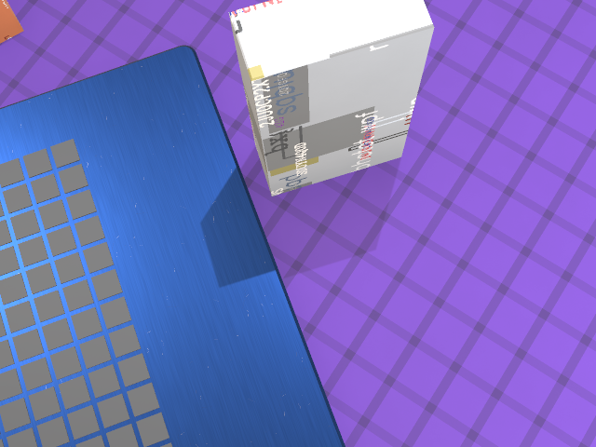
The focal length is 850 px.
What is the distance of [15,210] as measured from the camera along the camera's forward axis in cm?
55.2

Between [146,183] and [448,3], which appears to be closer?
[146,183]

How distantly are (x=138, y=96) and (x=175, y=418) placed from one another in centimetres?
21.5

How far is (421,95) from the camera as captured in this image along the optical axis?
1.908ft

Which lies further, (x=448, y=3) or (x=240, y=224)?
(x=448, y=3)

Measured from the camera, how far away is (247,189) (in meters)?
0.555

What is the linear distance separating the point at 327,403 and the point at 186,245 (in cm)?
13.3

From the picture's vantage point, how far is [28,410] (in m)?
0.517

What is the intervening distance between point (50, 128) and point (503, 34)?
317 mm

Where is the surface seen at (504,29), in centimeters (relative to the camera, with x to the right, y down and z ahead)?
(14.4, -13.5, 59.4)

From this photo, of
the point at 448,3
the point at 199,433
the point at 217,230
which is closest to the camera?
the point at 199,433

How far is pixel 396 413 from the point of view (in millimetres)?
522

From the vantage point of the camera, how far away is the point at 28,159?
22.12 inches

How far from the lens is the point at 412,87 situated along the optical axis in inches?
18.21

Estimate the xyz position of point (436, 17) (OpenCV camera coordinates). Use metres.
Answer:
(0.097, -0.145, 0.598)

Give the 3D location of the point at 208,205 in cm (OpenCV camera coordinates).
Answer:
(-5.8, -1.2, 55.1)

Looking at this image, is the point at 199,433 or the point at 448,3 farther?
the point at 448,3

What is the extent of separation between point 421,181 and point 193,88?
16.5 centimetres

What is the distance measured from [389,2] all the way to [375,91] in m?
0.059

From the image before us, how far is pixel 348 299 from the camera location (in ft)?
1.782

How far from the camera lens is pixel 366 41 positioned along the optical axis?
1.315ft

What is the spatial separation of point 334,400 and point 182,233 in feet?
0.468

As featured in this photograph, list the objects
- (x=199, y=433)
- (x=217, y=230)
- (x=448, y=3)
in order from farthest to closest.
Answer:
(x=448, y=3) → (x=217, y=230) → (x=199, y=433)
